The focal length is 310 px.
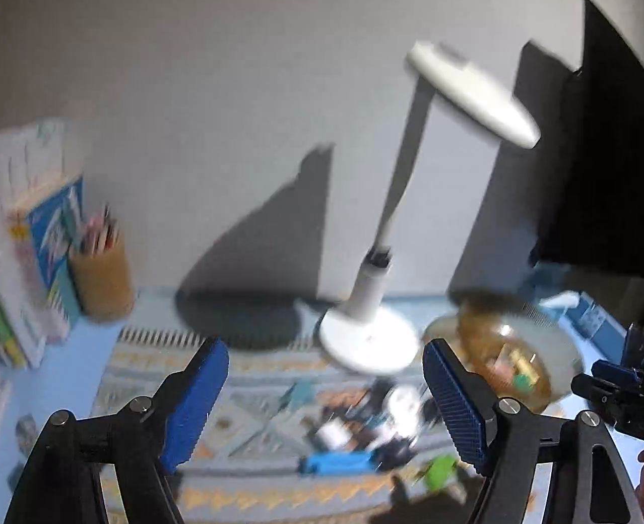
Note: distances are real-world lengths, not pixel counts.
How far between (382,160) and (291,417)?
1.221ft

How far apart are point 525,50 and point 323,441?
68.2cm

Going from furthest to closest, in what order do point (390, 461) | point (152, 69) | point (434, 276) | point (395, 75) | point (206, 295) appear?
point (434, 276) → point (206, 295) → point (395, 75) → point (152, 69) → point (390, 461)

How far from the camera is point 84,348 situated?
335 millimetres

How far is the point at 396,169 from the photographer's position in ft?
1.23

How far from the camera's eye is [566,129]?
0.45 metres

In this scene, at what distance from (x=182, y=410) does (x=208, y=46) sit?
41.0cm

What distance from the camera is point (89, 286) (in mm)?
352

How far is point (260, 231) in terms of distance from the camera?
0.46 meters

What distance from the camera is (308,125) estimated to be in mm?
393

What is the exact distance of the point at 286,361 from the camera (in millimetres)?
413

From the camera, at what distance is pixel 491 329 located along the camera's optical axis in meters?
0.53

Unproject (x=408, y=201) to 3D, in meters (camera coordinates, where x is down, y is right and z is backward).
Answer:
(-0.096, 0.140, -0.478)

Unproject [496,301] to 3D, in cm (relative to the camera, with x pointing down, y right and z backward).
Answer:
(7.7, 33.8, -53.2)

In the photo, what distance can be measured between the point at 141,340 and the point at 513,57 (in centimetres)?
75.1

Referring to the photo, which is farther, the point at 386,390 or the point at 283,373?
the point at 283,373

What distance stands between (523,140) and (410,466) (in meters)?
0.36

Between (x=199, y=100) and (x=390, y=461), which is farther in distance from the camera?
(x=199, y=100)

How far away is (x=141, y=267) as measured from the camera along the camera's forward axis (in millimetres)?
444

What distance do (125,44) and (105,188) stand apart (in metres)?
0.21

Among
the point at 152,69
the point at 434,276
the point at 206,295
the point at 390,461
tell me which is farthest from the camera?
the point at 434,276

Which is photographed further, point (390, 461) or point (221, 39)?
point (221, 39)

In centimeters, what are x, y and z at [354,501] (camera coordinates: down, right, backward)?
(24.6, 3.3, -24.9)
